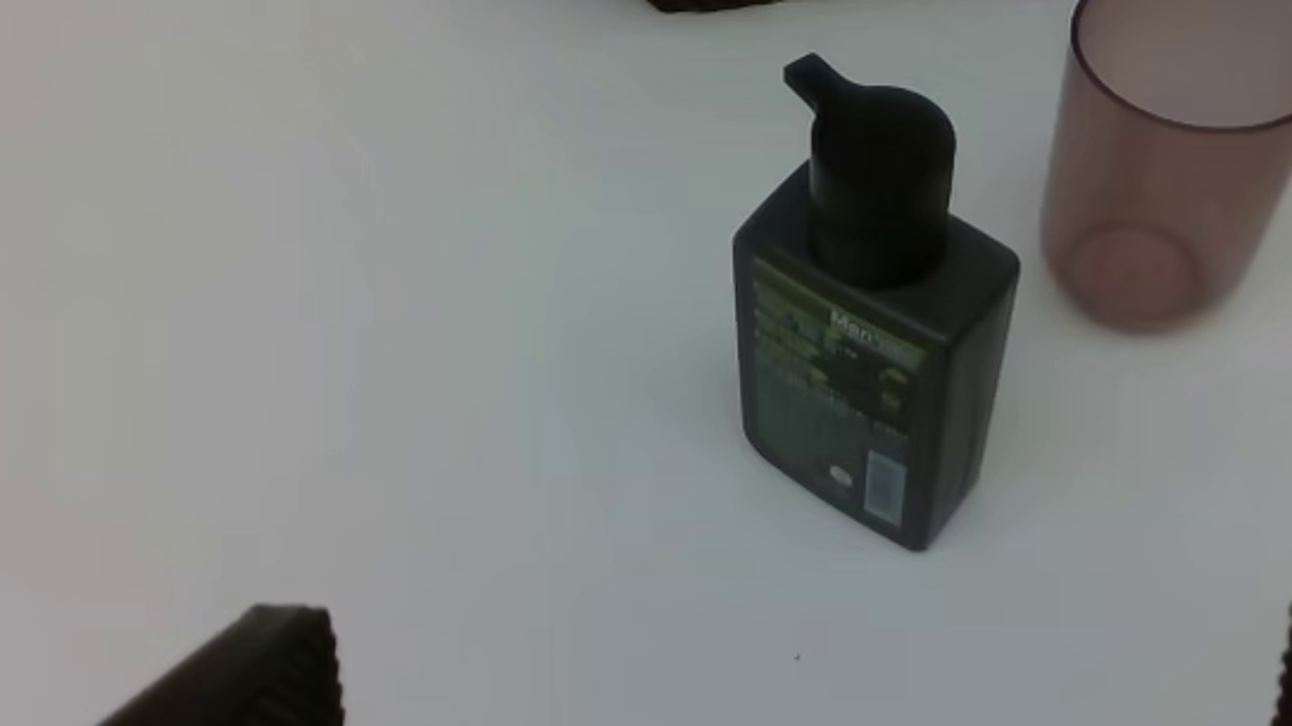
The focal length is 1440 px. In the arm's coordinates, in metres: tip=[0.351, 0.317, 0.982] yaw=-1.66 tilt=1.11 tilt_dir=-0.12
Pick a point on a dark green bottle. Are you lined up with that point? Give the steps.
Dark green bottle: pixel (874, 332)
Spot straight below the gripper: below the image
Offset right in the image ≈ 0.030 m
Offset up in the image ≈ 0.148 m
Image right, in the arm's axes = (cos(yaw), sin(yaw)) = (cos(-1.66), sin(-1.66)) = (-0.089, -0.996)
Image up, in the arm's axes = (-sin(yaw), cos(yaw)) = (0.996, -0.089)
Move = offset right × image right + offset up × image up = 0.030 × (-0.089, -0.996) + 0.148 × (0.996, -0.089) = (0.145, -0.043) m
New position = tip + move = (0.351, 0.317) + (0.145, -0.043) = (0.496, 0.274) m
Distance to move = √(0.145² + (-0.043)²) = 0.151 m
Lined up (within 0.02 m)? 0.151 ≥ 0.02, so no
